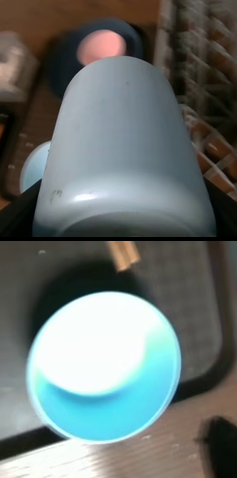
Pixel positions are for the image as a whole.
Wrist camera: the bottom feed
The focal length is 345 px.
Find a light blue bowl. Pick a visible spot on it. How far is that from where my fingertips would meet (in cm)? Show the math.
Where the fingertips would meet: pixel (82, 435), depth: about 9.5 cm
Light blue bowl: pixel (103, 366), depth: about 31.0 cm
Ahead = object depth - fingertip depth = 31.0 - 9.5 = 21.5 cm
Right of the fingertips: about 1.6 cm
Down from the fingertips: about 1.4 cm
Distance = sqrt(ahead^2 + right^2 + down^2) = sqrt(21.5^2 + 1.6^2 + 1.4^2) = 21.6 cm
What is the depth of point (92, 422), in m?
0.288
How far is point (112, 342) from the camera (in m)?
0.307
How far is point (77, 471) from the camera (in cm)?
32.6
